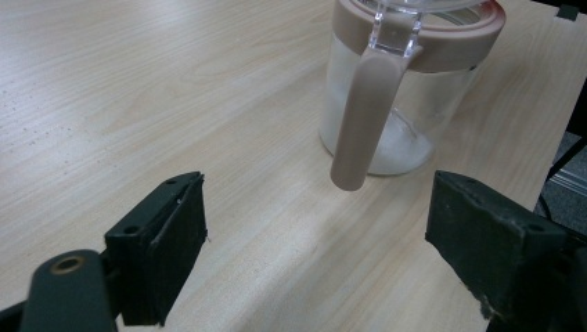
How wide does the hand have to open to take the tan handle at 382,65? 2 cm
